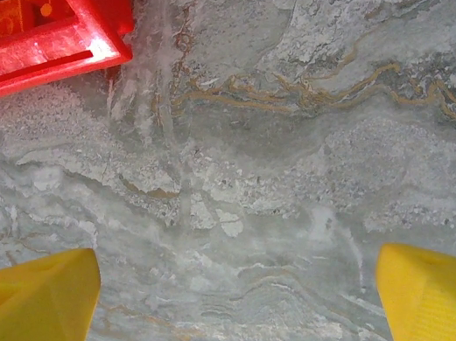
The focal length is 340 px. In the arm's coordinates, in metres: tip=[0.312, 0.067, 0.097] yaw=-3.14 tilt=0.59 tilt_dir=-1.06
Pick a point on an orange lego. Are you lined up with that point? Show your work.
Orange lego: at (10, 16)
Spot straight below the gripper: (288, 214)
Error right in the picture ≈ -0.160 m
Error up in the picture ≈ 0.116 m
Picture right, in the arm's axes = (cos(yaw), sin(yaw)) = (cos(-3.14), sin(-3.14)) = (-1.000, -0.002)
Picture up, in the arm's axes = (-sin(yaw), cos(yaw)) = (0.002, -1.000)
Move = error right · picture right + error up · picture up = -0.160 · (-1.000, -0.002) + 0.116 · (0.002, -1.000) = (0.160, -0.116) m
New position = tip + move = (0.312, 0.067) + (0.160, -0.116) = (0.472, -0.049) m
Distance to move = √(0.160² + (-0.116)²) = 0.198 m
Lined up (within 0.02 m)? 0.198 ≥ 0.02, so no
